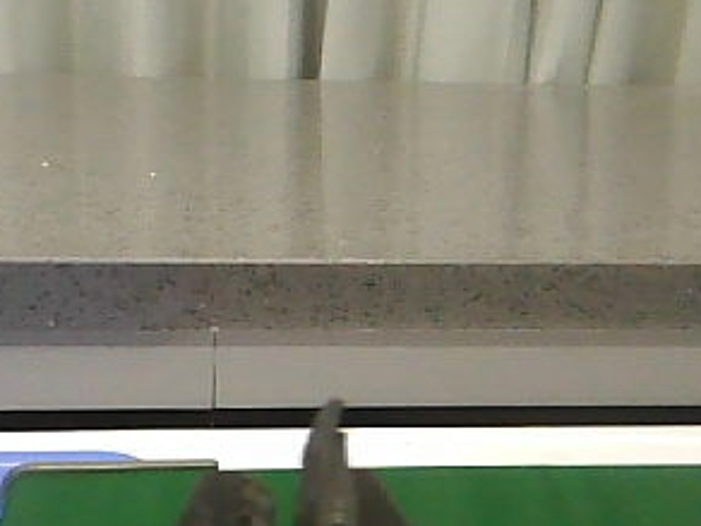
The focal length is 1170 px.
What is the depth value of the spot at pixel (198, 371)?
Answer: 63.3 centimeters.
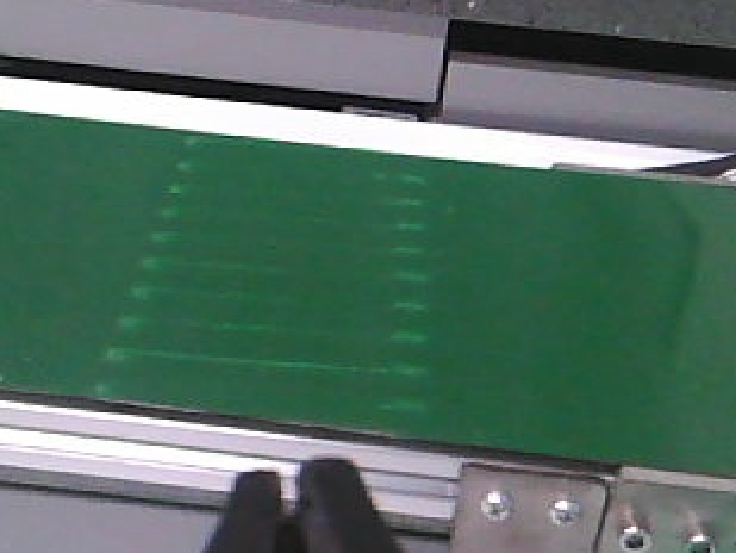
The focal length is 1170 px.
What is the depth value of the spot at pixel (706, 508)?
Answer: 27.6 centimeters.
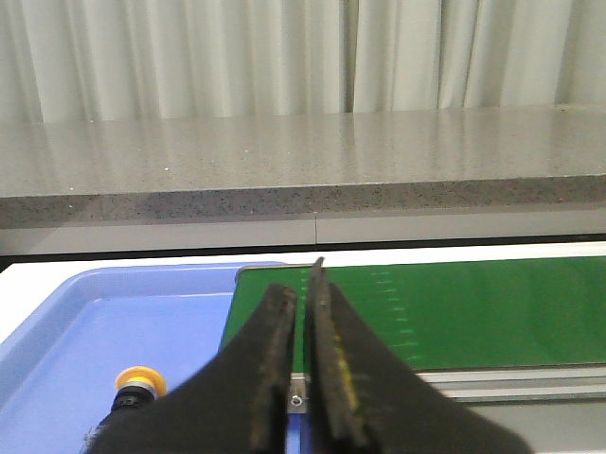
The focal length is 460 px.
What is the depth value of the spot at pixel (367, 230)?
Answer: 63.5 centimeters.
